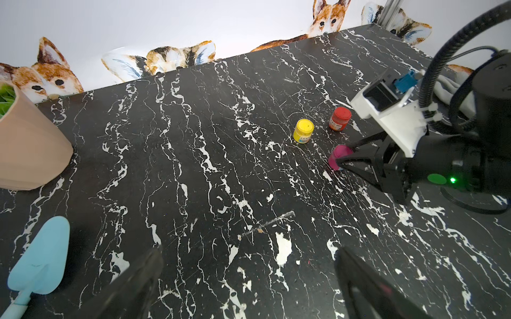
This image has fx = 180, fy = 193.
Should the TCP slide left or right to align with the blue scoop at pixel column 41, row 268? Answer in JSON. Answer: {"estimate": "left"}
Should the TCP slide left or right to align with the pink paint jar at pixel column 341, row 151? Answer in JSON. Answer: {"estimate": "right"}
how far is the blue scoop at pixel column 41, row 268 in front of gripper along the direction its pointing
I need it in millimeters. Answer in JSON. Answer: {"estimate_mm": 86}
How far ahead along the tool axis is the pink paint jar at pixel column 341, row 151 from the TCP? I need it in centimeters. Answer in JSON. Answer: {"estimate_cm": 21.4}
